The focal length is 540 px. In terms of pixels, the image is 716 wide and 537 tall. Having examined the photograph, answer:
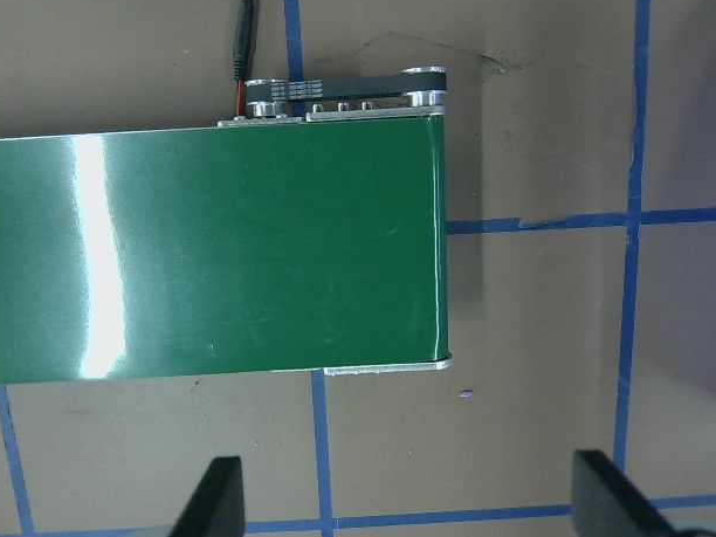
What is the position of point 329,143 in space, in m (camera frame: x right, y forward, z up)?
(-0.017, 0.313, 0.073)

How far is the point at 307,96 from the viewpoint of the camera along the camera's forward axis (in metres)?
0.32

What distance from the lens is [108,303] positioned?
33.4 cm

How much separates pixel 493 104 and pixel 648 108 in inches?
4.30

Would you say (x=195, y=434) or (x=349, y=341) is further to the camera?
(x=195, y=434)

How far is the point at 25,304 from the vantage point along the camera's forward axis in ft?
1.09

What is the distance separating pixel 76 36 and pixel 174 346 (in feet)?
0.71

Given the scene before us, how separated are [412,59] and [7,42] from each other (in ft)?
0.89

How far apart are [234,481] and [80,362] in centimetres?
24.7

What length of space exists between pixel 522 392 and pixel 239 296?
231 millimetres

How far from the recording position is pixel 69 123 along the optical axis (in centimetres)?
37.2

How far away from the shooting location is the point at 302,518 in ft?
1.45

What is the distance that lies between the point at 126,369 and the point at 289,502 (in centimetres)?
18.3

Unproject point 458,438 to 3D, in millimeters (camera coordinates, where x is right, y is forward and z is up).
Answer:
(79, 426, -133)

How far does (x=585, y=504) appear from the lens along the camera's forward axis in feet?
0.45

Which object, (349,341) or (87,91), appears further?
(87,91)

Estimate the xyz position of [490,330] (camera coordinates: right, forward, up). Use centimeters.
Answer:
(10.0, 40.6, -4.7)

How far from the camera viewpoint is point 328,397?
0.42 m

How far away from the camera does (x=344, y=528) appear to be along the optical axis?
44.3 centimetres

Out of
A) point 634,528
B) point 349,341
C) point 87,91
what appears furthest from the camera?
point 87,91

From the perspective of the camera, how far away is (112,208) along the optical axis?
32.3cm

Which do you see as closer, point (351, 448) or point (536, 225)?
point (536, 225)

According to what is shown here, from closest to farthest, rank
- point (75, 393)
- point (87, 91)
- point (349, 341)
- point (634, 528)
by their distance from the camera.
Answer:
point (634, 528), point (349, 341), point (87, 91), point (75, 393)
